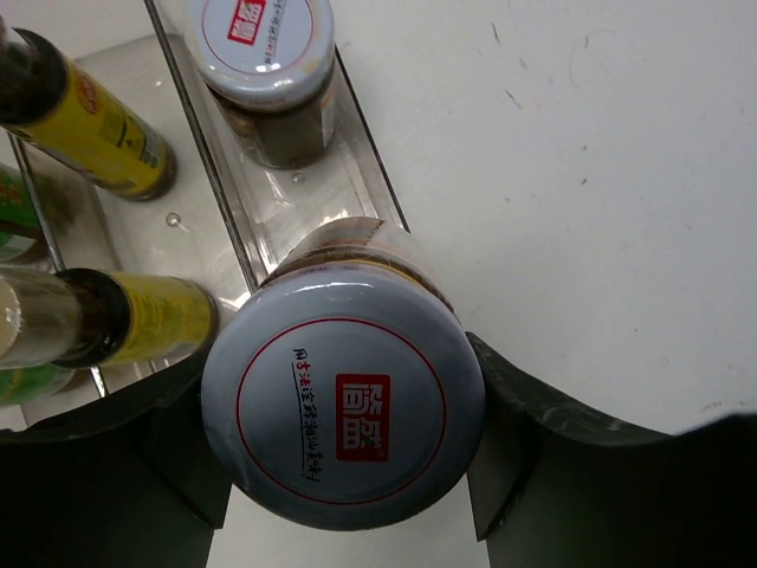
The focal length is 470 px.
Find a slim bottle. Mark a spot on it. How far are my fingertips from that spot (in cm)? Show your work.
Where the fingertips would meet: at (353, 340), depth: about 14.9 cm
Slim bottle: at (56, 107), depth: about 17.2 cm
Forward = object depth - fingertip depth = 17.2 - 14.9 = 2.3 cm
Right of the fingertips: about -11.2 cm
Down from the fingertips: about -8.5 cm
Distance = sqrt(forward^2 + right^2 + down^2) = sqrt(2.3^2 + (-11.2)^2 + (-8.5)^2) = 14.2 cm
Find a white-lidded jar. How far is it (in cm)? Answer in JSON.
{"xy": [261, 52], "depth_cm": 18.6}
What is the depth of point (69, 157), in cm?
20.0
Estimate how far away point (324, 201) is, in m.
0.282
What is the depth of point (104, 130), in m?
0.201
